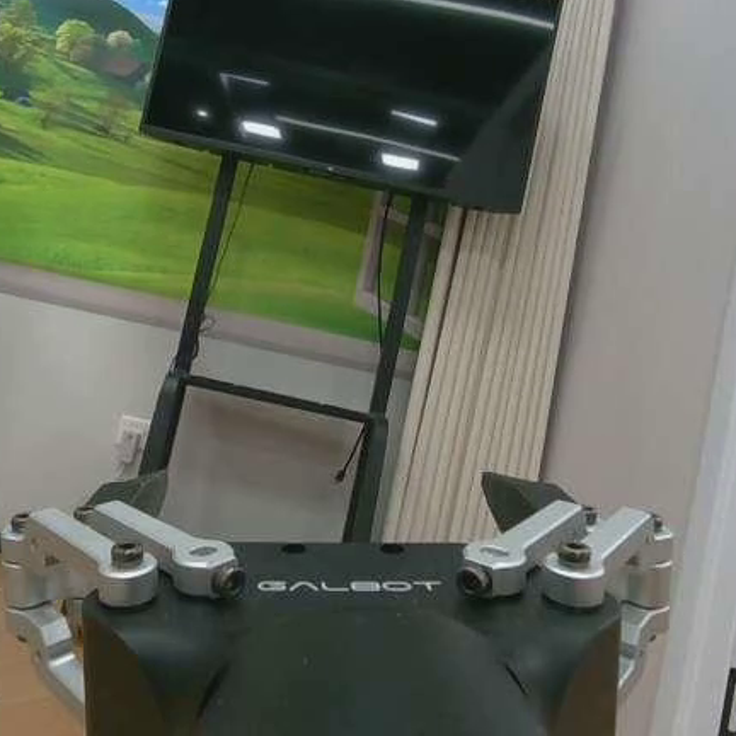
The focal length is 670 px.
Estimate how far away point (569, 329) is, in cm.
173.9
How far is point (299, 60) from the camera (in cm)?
161.3
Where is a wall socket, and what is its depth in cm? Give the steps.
Location: (133, 430)
Edges: (124, 468), (135, 418)
Span in pixels = √((135 − 124)² + (468 − 418)²) = 51 px
Physical span ≈ 13.3 cm
Distance = focal length × physical span / span in pixels = 670 × 13.3 / 51 = 174.7 cm
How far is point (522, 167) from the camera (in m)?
1.612
